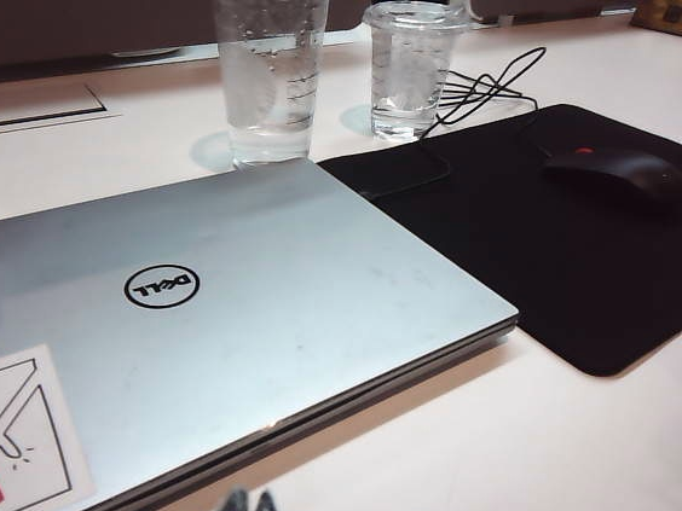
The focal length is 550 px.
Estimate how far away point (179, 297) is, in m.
0.303
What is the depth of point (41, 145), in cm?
50.2
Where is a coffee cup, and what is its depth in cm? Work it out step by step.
Pixel: (269, 79)
Edge pixels: (221, 83), (316, 83)
Size in the image = 316 - 221 = 95 px
Actual size ~ 7.4 cm
Distance from the camera = focal length * actual size / size in the image = 550 * 7.4 / 95 = 42.8 cm
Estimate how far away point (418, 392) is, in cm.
27.9
